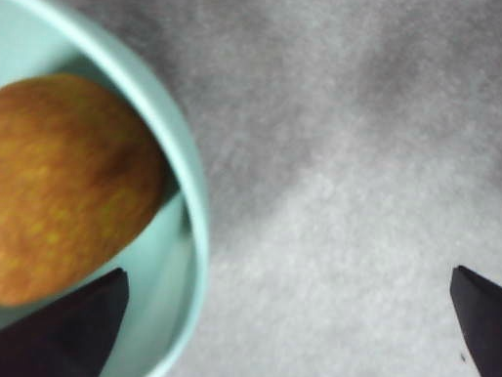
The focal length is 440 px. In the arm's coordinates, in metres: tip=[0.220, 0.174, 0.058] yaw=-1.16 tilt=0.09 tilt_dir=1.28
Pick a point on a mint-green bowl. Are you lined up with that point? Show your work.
Mint-green bowl: at (195, 217)
Where the gripper would land: (299, 224)
Error right in the image ≈ -0.019 m
Error up in the image ≈ 0.028 m
Image right, in the arm's axes = (cos(yaw), sin(yaw)) = (cos(-1.16), sin(-1.16)) = (0.399, -0.917)
Image up, in the arm's axes = (-sin(yaw), cos(yaw)) = (0.917, 0.399)
Move = error right × image right + error up × image up = -0.019 × (0.399, -0.917) + 0.028 × (0.917, 0.399) = (0.018, 0.029) m
Target = tip + move = (0.220, 0.174) + (0.018, 0.029) = (0.238, 0.203) m
Length of the move = √(0.018² + 0.029²) = 0.034 m
Lined up (within 0.02 m)? 0.034 ≥ 0.02, so no
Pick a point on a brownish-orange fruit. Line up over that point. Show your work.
Brownish-orange fruit: at (52, 188)
Where the gripper would land: (299, 224)
Error right in the image ≈ -0.058 m
Error up in the image ≈ 0.030 m
Image right, in the arm's axes = (cos(yaw), sin(yaw)) = (cos(-1.16), sin(-1.16)) = (0.399, -0.917)
Image up, in the arm's axes = (-sin(yaw), cos(yaw)) = (0.917, 0.399)
Move = error right × image right + error up × image up = -0.058 × (0.399, -0.917) + 0.030 × (0.917, 0.399) = (0.004, 0.065) m
Target = tip + move = (0.220, 0.174) + (0.004, 0.065) = (0.224, 0.239) m
Length of the move = √(0.004² + 0.065²) = 0.065 m
Already lined up (within 0.02 m)? 0.065 ≥ 0.02, so no
